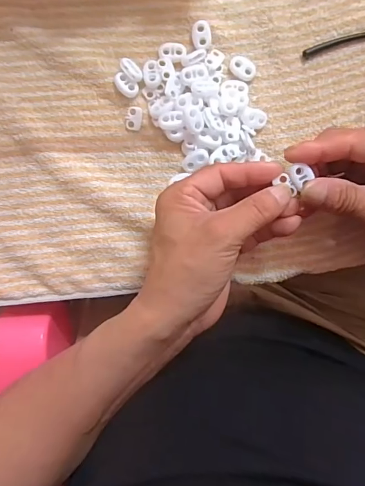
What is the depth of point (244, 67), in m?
0.326
